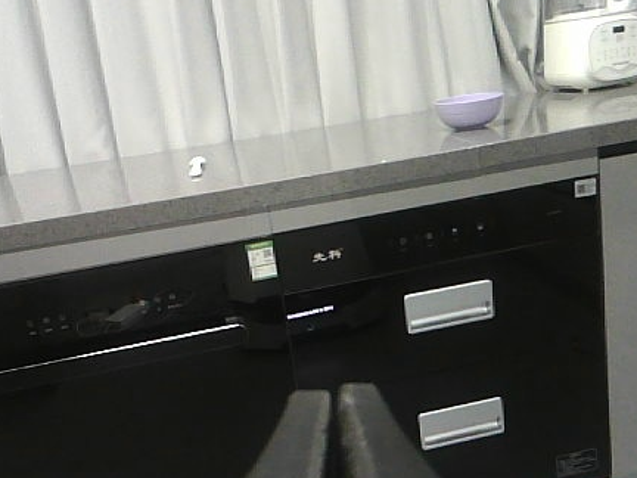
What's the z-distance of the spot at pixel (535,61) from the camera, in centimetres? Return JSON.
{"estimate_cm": 188.5}
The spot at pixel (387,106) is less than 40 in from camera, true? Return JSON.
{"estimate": false}
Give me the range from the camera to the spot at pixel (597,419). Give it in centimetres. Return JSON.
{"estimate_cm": 142.1}
